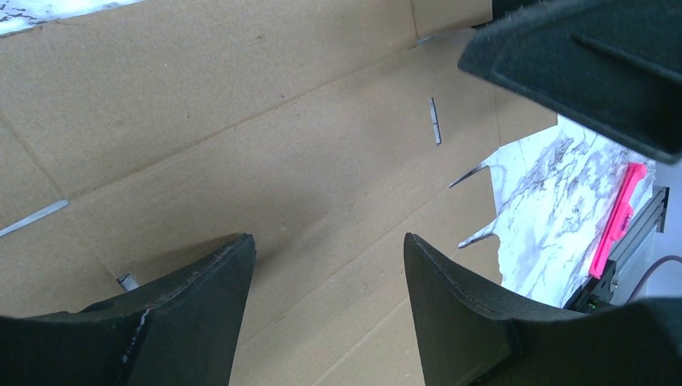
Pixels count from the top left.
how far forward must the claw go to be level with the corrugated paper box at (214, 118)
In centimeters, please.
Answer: Looks like 2.9 cm.
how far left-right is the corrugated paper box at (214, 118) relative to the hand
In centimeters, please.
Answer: Should be 4.3 cm left.
